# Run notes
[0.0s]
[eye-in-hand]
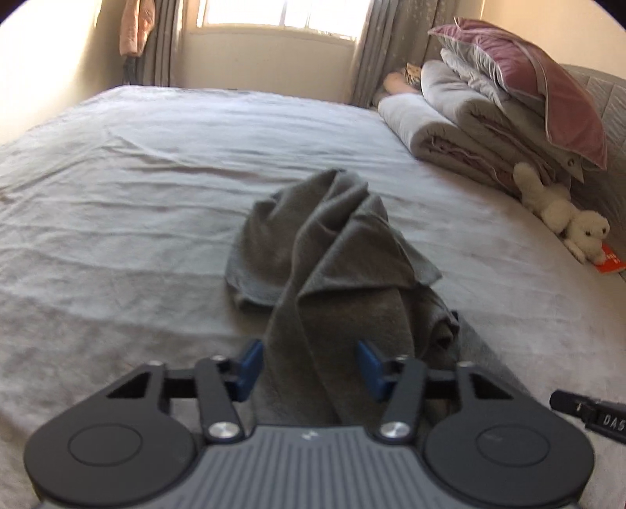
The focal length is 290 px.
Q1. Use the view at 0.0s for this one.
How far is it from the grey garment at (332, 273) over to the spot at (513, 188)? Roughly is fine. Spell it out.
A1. Seventy-nine centimetres

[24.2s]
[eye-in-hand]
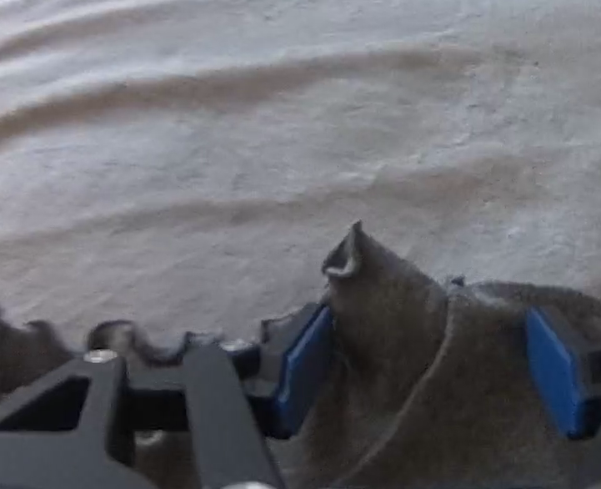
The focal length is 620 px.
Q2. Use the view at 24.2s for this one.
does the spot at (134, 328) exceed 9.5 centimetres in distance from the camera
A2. Yes

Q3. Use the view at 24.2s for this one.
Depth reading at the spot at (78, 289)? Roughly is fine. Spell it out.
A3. Eighteen centimetres

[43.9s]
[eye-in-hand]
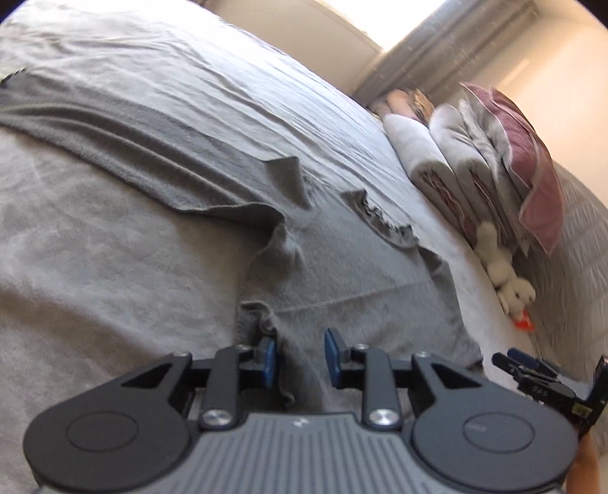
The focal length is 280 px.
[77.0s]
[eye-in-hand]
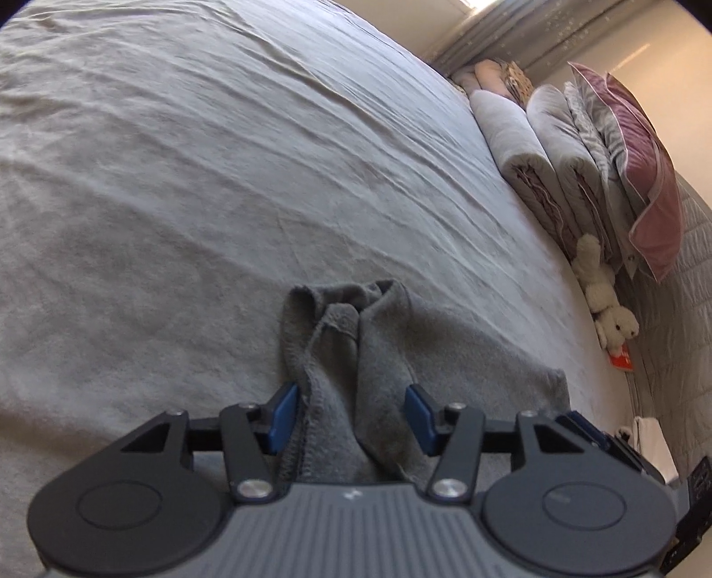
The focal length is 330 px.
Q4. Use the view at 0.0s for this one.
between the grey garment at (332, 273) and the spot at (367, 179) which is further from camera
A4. The spot at (367, 179)

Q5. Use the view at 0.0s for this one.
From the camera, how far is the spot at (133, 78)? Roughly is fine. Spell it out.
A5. One hundred seventy centimetres

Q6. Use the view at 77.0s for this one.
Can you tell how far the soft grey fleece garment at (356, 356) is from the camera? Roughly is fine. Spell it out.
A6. Seventeen centimetres

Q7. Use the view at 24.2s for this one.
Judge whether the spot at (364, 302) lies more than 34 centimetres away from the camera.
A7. No

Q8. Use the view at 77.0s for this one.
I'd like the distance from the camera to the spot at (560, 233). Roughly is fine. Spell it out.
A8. Eighty centimetres

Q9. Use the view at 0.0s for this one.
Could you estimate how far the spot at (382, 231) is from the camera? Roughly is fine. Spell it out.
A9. Nineteen centimetres

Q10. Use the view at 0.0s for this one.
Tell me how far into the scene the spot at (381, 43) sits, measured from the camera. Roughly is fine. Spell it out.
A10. One hundred seventy centimetres

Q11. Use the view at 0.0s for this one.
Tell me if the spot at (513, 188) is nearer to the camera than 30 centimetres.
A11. No

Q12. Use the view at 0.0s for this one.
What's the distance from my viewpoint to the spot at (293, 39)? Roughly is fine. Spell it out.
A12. One hundred eighty centimetres

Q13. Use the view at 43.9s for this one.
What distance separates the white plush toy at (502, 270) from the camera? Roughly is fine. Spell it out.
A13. Seventy-three centimetres

